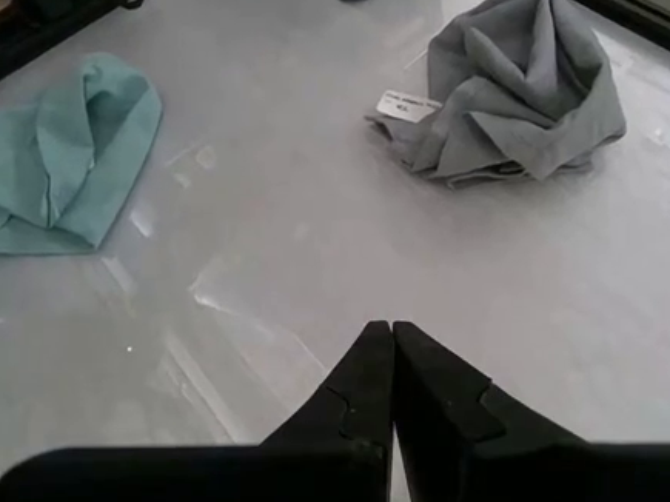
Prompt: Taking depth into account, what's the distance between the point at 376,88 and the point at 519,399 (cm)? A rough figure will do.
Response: My estimate is 29 centimeters.

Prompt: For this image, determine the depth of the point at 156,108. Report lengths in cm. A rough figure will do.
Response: 46 centimeters, roughly.

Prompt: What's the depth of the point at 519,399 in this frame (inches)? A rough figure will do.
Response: The camera is 12 inches from the point at 519,399.

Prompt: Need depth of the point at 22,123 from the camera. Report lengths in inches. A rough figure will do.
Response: About 18 inches from the camera.

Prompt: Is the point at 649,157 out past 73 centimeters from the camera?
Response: no

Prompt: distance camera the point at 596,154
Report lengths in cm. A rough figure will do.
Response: That's 39 centimeters.

